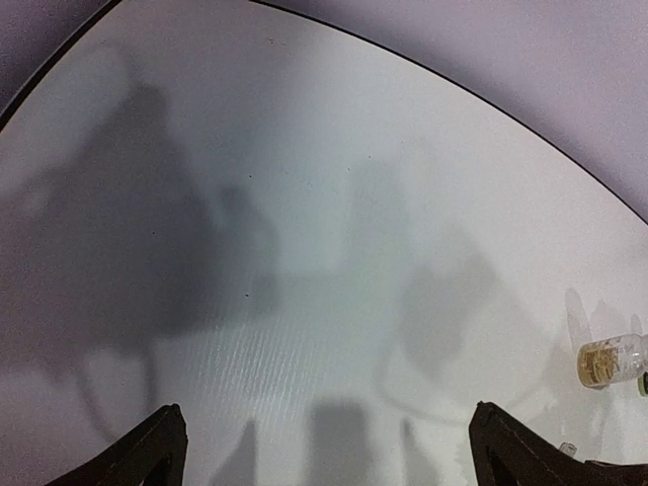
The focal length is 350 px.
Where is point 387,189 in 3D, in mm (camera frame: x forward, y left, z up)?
(291, -61, 46)

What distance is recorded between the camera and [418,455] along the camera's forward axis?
0.700 feet

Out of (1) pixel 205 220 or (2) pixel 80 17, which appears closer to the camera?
(1) pixel 205 220

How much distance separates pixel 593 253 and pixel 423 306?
32.2 centimetres

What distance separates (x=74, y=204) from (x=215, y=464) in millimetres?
199

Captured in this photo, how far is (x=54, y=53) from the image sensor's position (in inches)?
11.69

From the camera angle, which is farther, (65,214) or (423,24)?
(423,24)

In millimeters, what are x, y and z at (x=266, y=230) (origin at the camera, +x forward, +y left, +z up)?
(244, 35, 10)

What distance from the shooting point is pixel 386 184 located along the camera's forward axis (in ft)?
0.962

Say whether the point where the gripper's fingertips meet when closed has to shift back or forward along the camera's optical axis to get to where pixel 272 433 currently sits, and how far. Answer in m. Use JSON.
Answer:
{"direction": "forward", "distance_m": 0.102}

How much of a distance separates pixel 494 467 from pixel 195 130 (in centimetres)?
28.1

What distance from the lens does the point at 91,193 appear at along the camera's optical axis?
8.39 inches

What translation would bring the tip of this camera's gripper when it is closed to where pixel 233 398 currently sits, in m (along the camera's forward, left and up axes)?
(0.104, 0.053, -0.041)

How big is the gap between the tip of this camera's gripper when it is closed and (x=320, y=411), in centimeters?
12.8

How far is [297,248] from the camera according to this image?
0.246m

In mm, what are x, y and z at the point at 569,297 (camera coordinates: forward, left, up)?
(323, -291, -61)

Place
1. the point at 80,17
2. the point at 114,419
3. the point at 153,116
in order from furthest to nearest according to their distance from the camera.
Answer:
the point at 80,17 > the point at 153,116 > the point at 114,419

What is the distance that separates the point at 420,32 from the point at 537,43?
159 mm

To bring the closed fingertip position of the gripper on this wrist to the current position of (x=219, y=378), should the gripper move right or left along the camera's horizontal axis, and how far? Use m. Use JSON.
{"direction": "left", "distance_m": 0.062}

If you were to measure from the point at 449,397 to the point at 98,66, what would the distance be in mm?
420

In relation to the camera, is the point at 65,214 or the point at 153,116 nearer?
the point at 65,214

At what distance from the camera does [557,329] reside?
300 mm

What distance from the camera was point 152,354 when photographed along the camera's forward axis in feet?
0.625

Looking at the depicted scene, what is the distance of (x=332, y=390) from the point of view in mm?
216

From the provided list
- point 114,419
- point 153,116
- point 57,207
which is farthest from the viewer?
point 153,116

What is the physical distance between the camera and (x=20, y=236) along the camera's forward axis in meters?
0.185

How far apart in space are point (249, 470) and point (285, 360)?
0.248ft
